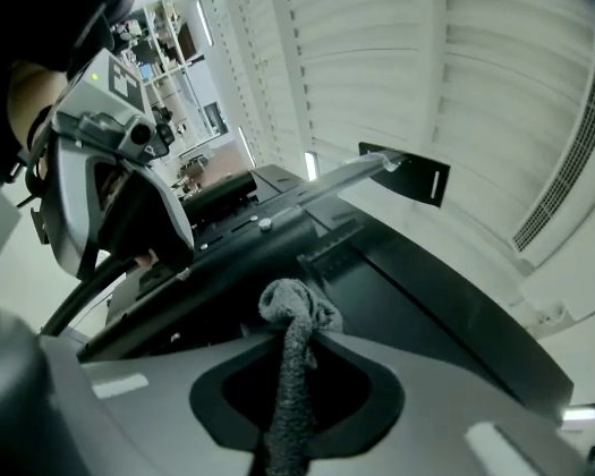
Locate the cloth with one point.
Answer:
[289, 390]

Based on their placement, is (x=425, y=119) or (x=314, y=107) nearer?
(x=425, y=119)

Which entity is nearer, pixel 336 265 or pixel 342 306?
pixel 342 306

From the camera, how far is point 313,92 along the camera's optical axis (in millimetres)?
1818

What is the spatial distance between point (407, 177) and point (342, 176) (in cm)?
20.2

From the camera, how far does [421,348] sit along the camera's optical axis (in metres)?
0.158

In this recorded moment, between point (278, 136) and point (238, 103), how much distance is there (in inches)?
77.24

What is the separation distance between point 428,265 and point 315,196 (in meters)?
0.235

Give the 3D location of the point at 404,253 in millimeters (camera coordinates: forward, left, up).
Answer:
(282, -196, -27)

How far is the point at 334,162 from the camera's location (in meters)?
2.295

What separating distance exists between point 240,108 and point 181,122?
1602 mm

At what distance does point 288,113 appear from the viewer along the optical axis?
2.537 meters

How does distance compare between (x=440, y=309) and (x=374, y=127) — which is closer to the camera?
(x=440, y=309)

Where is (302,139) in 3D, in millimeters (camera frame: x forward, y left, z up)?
(2391, -60, 1485)

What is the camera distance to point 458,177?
0.970 metres

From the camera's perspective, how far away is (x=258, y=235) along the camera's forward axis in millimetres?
163

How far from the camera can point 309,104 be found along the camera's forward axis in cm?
201.9

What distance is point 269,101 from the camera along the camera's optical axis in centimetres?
283.0
